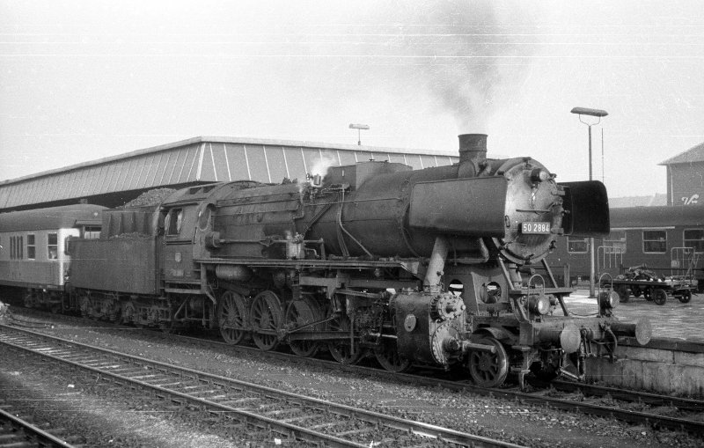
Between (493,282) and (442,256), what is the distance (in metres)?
1.02

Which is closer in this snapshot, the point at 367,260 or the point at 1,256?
the point at 367,260

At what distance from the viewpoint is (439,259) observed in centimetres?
1025

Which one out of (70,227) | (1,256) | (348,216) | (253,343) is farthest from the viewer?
(1,256)

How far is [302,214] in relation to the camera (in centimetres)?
1325

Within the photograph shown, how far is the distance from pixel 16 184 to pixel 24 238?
21731 mm

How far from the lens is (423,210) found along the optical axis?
1025 cm

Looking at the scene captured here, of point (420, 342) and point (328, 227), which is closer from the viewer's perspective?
point (420, 342)

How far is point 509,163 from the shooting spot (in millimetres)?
10102

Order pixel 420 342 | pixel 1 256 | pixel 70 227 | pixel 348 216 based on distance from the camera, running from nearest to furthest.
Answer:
pixel 420 342
pixel 348 216
pixel 70 227
pixel 1 256

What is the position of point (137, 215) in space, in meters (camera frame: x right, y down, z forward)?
(-5.91, -0.24, 17.89)

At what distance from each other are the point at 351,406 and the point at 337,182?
16.5 ft

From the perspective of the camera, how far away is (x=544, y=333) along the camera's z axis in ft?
30.6

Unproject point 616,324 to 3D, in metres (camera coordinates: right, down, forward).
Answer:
(4.12, 1.56, 10.12)

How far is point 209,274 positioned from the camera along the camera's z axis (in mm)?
15172

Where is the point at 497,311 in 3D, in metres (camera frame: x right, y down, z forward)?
(2.27, 1.36, 10.12)

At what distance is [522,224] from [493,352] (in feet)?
6.62

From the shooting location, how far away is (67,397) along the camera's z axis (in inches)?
391

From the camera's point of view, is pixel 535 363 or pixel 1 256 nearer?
pixel 535 363

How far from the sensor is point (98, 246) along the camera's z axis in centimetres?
1889

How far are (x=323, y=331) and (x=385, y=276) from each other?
6.51 feet

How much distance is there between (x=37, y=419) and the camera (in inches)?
337

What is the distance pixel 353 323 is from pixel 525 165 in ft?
13.5
